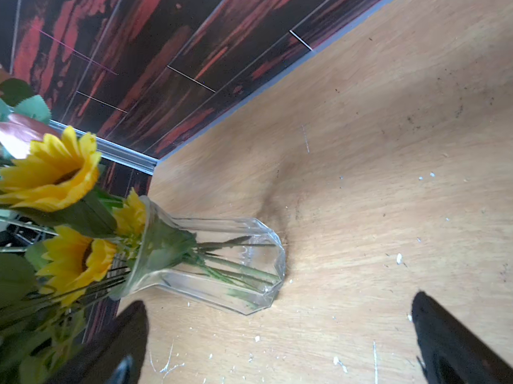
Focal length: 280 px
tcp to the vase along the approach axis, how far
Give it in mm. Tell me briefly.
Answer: 153 millimetres ahead.
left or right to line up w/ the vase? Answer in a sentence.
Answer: For the vase, it's left.
